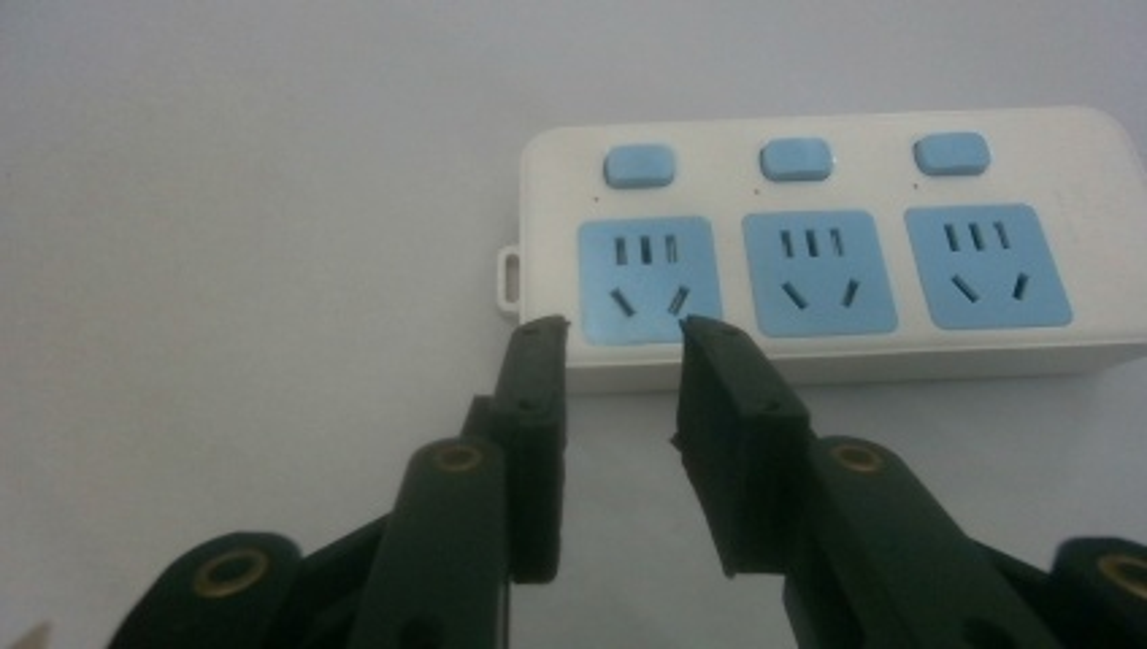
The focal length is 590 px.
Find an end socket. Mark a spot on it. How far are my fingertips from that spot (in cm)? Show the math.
Where the fingertips would meet: at (619, 358), depth ≈ 11.2 cm
End socket: at (647, 274), depth ≈ 14.8 cm
Forward = object depth − fingertip depth = 14.8 − 11.2 = 3.6 cm
Right of the fingertips ≈ 1.0 cm
Down from the fingertips ≈ -1.9 cm
Distance = √(forward² + right² + down²) = √(3.6² + 1.0² + (-1.9)²) = 4.2 cm
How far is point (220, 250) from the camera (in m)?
0.19
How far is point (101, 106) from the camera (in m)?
0.21
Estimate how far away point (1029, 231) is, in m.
0.15
